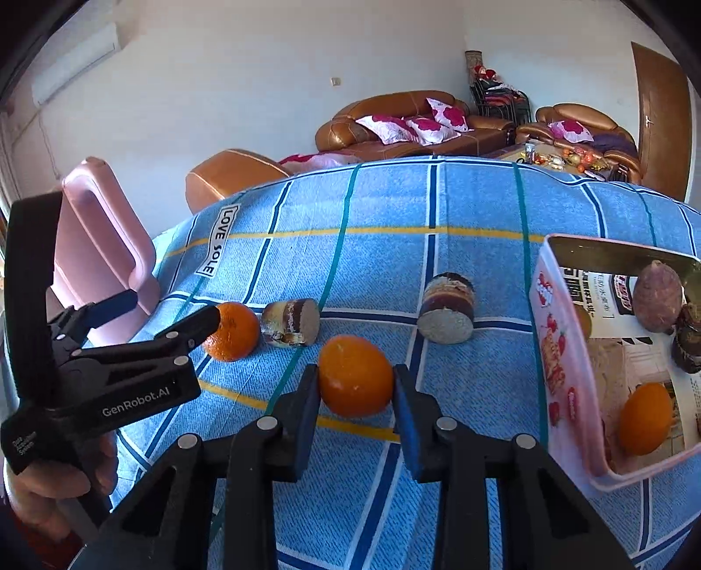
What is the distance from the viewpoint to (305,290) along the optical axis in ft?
0.73

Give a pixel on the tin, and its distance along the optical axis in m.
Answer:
[570, 351], 0.093 m

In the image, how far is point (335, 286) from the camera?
214mm

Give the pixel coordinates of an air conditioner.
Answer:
(75,62)

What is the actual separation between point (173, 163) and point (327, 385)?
2225 mm

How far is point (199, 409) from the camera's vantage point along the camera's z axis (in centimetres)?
15.9

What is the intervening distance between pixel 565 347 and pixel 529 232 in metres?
0.12

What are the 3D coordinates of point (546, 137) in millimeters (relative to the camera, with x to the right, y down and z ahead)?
(2079, -1779, 1930)

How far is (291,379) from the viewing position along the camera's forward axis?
0.16 metres

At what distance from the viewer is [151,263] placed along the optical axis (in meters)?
0.23

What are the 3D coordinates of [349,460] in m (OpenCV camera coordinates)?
(-0.002, 0.080, 0.119)

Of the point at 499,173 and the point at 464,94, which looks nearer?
the point at 499,173

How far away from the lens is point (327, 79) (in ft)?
6.06

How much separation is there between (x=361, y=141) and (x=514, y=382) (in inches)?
88.64

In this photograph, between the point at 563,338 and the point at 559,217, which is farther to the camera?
the point at 559,217

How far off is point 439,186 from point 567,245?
0.393 ft

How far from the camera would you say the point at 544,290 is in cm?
13.2

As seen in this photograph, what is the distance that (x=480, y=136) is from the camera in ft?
6.65

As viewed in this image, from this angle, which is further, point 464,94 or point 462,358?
point 464,94
